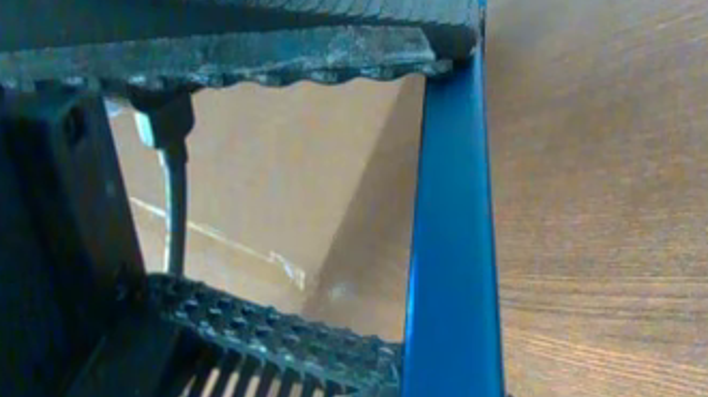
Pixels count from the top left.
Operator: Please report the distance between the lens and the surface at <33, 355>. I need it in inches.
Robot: The camera is separated from the surface at <33, 355> by 6 in.
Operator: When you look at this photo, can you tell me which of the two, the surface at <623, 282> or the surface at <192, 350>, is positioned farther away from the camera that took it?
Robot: From the camera's viewpoint, the farther of the surface at <623, 282> and the surface at <192, 350> is the surface at <623, 282>.
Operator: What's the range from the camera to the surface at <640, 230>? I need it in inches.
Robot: From the lens, the surface at <640, 230> is about 13 in away.
